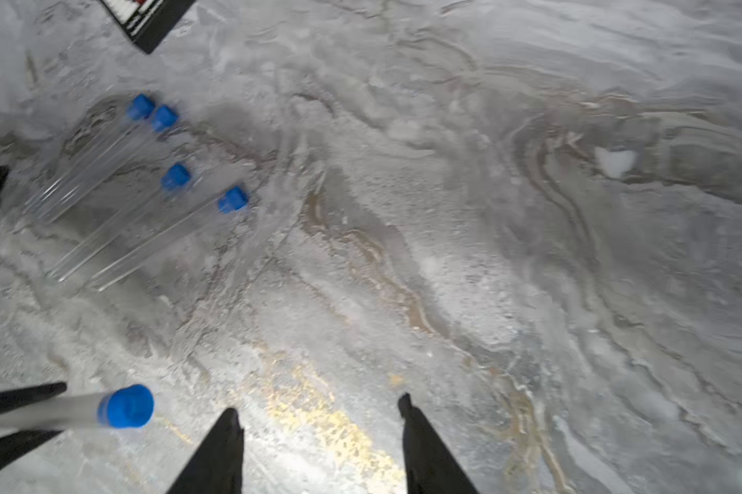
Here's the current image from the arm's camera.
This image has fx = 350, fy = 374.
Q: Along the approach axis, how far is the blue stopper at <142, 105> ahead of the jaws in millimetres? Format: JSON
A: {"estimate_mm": 256}
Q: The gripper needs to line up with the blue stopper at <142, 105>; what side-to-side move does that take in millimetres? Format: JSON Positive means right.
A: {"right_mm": -164}
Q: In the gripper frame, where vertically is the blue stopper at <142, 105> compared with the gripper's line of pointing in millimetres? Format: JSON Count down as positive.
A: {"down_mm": -42}
